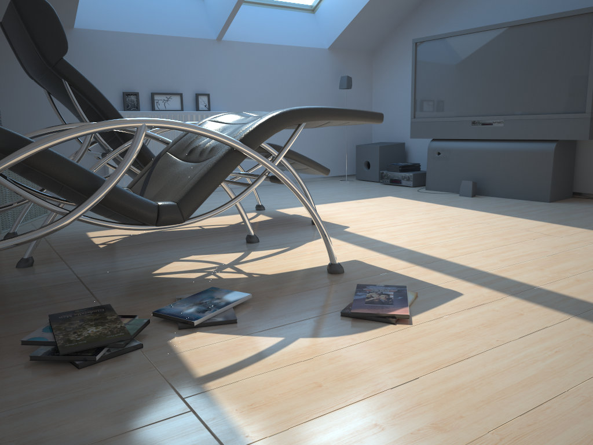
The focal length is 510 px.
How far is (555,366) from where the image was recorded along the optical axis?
53.2 inches

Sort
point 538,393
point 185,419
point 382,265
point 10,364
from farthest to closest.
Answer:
point 382,265
point 10,364
point 538,393
point 185,419

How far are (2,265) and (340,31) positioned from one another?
4348mm

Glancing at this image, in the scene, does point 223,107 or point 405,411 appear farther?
point 223,107

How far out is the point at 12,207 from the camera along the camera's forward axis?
2196 millimetres

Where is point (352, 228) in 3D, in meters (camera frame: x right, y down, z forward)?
(0.35, 0.03, 3.23)

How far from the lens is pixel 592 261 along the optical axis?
92.6 inches

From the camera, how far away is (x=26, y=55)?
8.67 ft

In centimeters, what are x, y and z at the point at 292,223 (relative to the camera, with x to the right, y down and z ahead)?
(-3, 1, 340)

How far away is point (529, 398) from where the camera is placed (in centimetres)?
120

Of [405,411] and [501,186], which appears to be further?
[501,186]

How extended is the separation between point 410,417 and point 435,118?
415cm

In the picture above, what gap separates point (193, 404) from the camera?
1200 mm

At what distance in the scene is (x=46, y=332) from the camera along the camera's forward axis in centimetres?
153

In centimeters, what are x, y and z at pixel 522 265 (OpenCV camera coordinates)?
(101, 19, 231)

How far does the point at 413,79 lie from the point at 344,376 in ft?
13.9

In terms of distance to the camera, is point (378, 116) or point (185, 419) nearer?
point (185, 419)

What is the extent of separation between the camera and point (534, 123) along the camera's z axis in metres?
4.14

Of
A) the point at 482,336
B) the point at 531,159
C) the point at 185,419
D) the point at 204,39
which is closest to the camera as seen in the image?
the point at 185,419

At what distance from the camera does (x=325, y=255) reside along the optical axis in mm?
2561

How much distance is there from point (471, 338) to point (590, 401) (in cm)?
40

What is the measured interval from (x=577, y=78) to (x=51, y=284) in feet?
12.5

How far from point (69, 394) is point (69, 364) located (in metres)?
0.18
